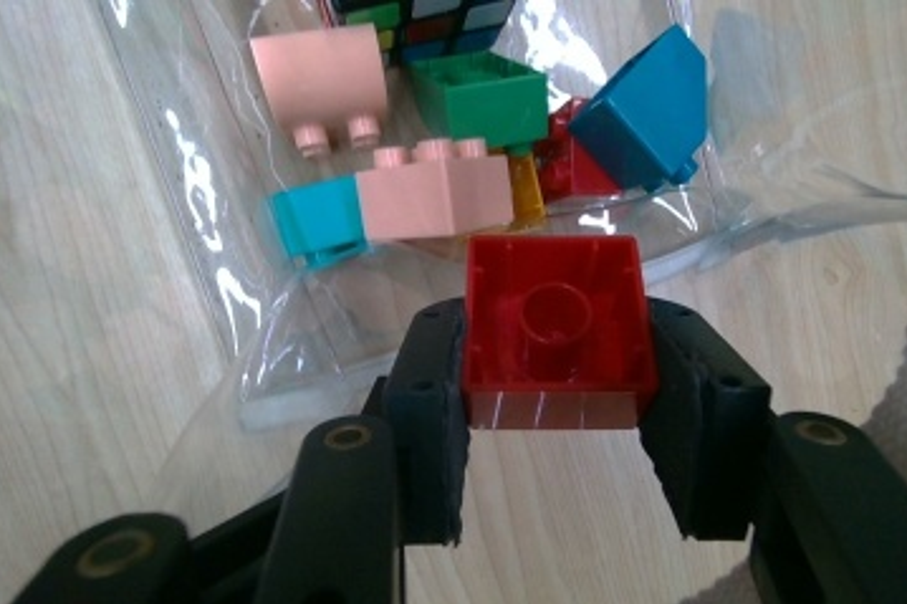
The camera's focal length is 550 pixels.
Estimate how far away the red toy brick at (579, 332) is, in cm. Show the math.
Actual span ≈ 3.0 cm
Edge pixels: (468, 332), (648, 332)
Apparent span = 648 − 468 = 180 px
Depth = focal length × actual span ÷ apparent span = 550 × 3.0 ÷ 180 = 9.2 cm
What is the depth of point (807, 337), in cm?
24.6
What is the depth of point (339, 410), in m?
0.199
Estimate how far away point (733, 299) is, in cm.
23.5
